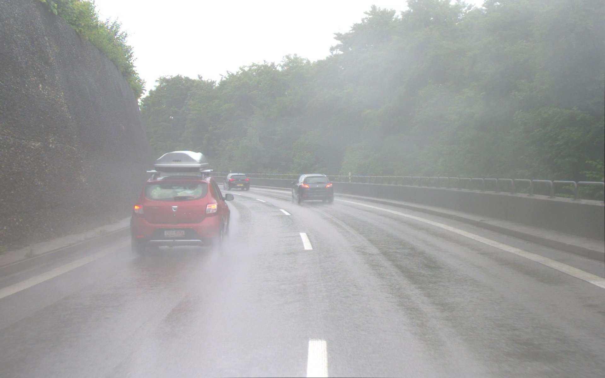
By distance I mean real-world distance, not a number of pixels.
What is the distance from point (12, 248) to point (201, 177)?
3.50 metres

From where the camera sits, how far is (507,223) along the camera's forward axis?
90.4 ft

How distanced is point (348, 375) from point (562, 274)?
865 centimetres

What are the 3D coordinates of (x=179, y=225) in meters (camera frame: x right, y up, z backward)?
(-2.10, -0.70, -18.78)

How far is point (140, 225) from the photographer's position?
61.6 ft

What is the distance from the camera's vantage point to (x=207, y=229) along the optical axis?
61.7 ft

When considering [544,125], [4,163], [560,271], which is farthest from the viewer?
[544,125]

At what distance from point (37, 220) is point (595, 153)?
23.3 metres

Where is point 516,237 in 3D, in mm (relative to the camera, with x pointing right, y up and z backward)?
(4983, -1202, -24840)

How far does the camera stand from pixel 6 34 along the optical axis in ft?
76.8

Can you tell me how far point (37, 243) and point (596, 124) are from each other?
24190 millimetres

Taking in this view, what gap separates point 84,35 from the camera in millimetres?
35070

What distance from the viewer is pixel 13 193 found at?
20.2 meters

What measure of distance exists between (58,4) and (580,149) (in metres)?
19.4

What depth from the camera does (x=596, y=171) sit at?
37.1 metres

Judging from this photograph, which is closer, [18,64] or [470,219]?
[18,64]

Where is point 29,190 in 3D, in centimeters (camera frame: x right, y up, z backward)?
(-540, -10, -2155)

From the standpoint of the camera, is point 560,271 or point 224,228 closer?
point 560,271

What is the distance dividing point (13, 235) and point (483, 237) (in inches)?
431

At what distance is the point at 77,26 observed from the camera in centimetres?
3398

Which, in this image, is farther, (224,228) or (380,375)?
(224,228)

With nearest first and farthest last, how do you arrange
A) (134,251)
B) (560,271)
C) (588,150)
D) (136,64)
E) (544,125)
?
1. (560,271)
2. (134,251)
3. (588,150)
4. (544,125)
5. (136,64)

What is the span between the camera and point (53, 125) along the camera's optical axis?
25.4m
